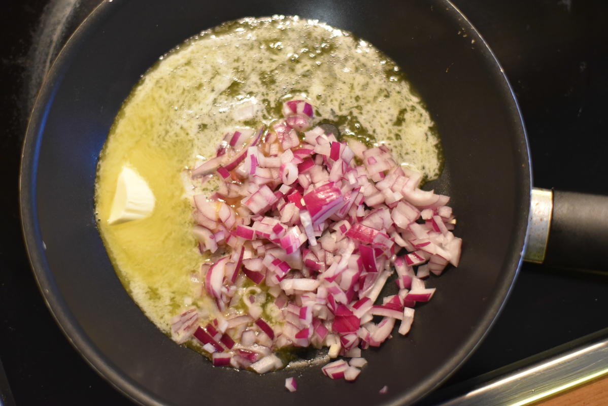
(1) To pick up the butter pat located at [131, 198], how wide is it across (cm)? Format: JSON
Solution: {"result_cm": 2.2}
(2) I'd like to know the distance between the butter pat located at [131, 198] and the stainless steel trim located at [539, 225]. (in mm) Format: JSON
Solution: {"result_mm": 214}
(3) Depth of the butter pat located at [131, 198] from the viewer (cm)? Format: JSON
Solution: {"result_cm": 34.0}
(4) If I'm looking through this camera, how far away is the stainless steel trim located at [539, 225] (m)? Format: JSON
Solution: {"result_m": 0.326}
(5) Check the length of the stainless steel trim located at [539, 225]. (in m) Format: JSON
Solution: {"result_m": 0.038}
